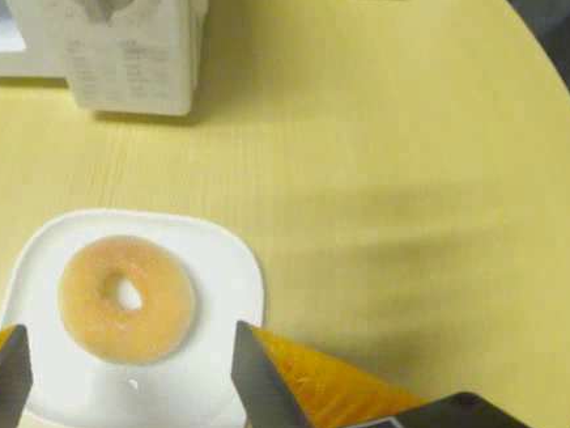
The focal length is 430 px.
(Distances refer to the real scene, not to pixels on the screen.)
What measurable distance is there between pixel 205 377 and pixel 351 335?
84mm

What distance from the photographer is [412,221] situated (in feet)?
0.876

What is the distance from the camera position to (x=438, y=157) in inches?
11.52

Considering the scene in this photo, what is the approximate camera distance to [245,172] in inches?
10.45

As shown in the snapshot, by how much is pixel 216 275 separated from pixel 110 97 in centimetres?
14.8

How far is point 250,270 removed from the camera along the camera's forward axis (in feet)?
0.758

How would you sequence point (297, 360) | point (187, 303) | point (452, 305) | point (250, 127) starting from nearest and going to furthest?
point (297, 360) < point (187, 303) < point (452, 305) < point (250, 127)

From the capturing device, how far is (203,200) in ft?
0.830

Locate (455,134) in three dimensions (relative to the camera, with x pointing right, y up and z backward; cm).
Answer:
(13.8, 6.2, -30.4)

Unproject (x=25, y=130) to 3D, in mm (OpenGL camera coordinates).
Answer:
(-186, 68, -256)

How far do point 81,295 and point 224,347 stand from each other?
0.082 metres

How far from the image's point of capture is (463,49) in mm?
355

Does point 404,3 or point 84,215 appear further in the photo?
point 404,3

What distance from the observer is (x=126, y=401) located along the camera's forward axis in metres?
0.196

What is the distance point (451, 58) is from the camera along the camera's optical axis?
1.133 ft

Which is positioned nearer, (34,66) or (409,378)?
(409,378)

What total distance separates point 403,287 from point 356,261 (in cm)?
3.6
